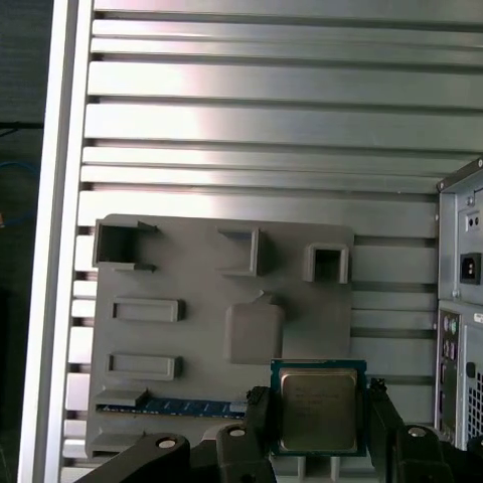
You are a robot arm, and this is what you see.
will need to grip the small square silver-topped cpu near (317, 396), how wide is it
0.03 m
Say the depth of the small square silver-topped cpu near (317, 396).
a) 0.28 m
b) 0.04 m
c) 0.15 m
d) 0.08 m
c)
